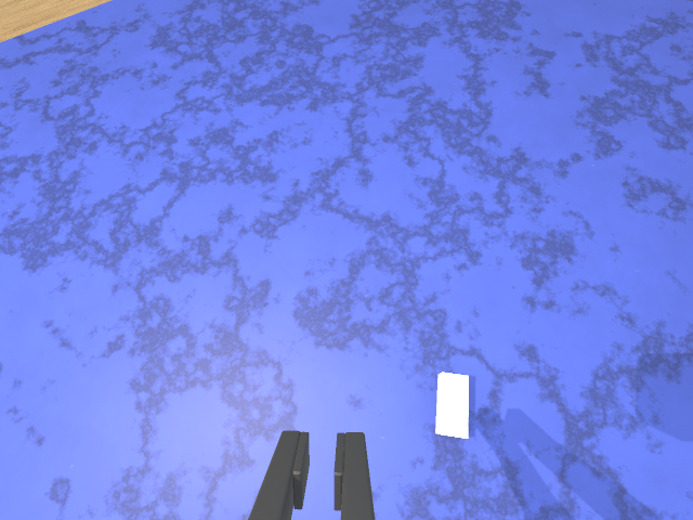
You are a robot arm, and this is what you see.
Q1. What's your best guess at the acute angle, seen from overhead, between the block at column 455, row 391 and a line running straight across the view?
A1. 82°

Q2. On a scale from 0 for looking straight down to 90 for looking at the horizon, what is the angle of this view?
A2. 23°

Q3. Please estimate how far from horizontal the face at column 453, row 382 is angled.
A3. 0°

